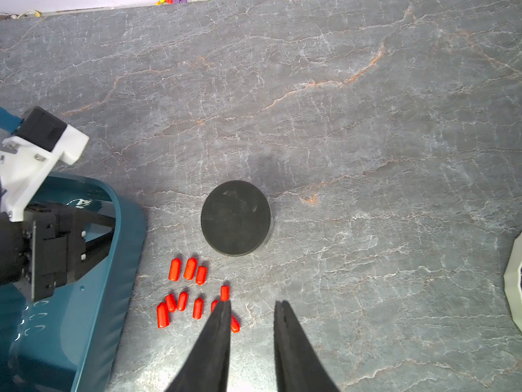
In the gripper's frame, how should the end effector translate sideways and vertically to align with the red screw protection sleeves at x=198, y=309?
Left by 6.0cm / down by 13.4cm.

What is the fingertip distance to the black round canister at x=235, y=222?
11.8cm.

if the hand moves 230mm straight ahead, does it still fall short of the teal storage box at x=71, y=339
No.

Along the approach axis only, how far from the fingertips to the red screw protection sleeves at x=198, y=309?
10.2cm.

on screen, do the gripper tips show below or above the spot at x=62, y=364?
Above.

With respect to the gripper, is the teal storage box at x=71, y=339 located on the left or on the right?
Left.

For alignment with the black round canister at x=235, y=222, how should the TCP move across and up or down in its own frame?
Left by 1.5cm / down by 3.1cm.

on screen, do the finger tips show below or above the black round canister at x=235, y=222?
Below.

